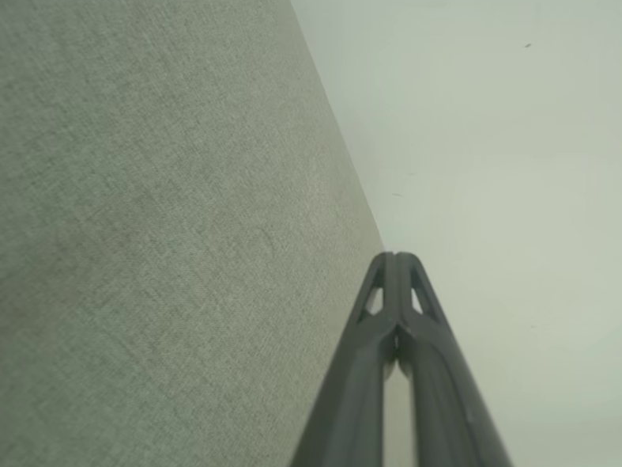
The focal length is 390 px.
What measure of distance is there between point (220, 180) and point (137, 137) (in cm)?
4.8

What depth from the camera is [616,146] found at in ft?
1.688

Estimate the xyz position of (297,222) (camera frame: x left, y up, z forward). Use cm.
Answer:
(0.8, 0.8, 28.2)

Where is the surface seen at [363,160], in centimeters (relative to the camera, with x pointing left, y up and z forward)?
(-8.9, 12.3, 64.4)

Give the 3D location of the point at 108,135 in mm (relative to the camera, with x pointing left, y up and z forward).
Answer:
(77, 38, 165)

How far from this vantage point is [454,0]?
494 mm

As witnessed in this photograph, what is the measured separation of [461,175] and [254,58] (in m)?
0.445

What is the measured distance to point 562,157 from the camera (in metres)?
0.557

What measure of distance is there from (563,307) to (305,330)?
573 mm

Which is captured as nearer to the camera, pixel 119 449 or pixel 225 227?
pixel 119 449

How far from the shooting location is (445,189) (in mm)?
639

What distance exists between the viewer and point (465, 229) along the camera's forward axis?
0.663 meters

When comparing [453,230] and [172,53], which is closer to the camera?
[172,53]

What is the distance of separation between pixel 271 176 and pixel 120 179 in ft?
0.363

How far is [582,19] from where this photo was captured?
462 mm

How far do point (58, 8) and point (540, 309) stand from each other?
2.342 feet

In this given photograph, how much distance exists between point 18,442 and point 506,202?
2.159 ft

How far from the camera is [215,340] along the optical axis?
7.53 inches

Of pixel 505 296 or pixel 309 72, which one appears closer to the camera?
pixel 309 72

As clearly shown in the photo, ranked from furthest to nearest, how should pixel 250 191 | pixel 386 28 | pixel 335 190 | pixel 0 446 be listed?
pixel 386 28 > pixel 335 190 > pixel 250 191 > pixel 0 446

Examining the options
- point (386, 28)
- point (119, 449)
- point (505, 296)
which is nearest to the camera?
point (119, 449)

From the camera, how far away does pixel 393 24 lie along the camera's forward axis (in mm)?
530

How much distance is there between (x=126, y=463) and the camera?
0.148 meters
